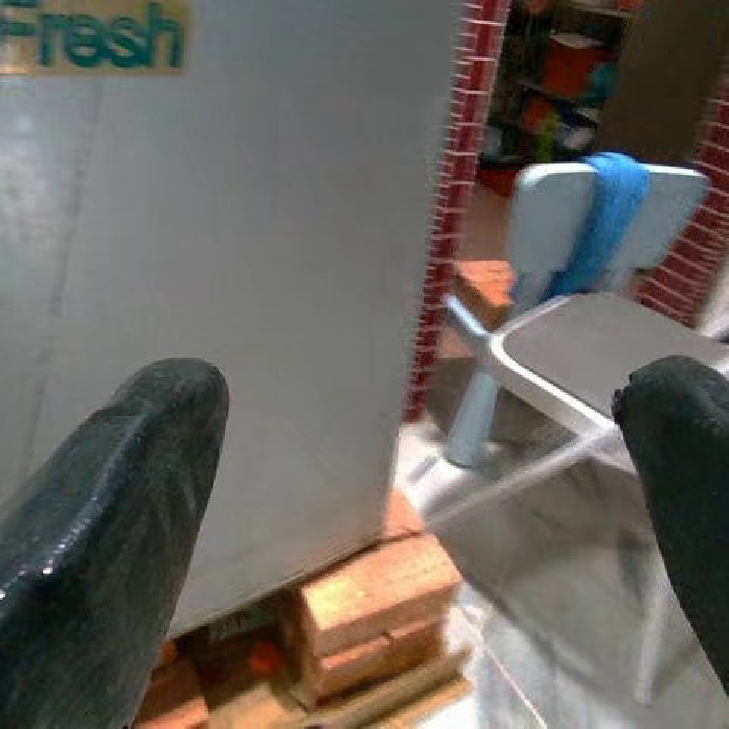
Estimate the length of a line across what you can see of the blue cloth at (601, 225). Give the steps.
Real span ≈ 23.1 cm
Endpoints: (581, 292), (622, 155)
Span in the image = √((622 − 581)² + (292 − 155)²) = 143 px
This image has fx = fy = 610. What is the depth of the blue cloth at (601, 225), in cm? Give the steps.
Distance from the camera = focal length × real span / span in the image = 610 × 23.1 / 143 = 98.5 cm
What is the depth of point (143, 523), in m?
0.068
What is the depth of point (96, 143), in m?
0.382
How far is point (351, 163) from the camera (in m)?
0.498
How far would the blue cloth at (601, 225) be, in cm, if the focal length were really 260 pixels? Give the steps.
Distance from the camera = focal length × real span / span in the image = 260 × 23.1 / 143 = 42.0 cm
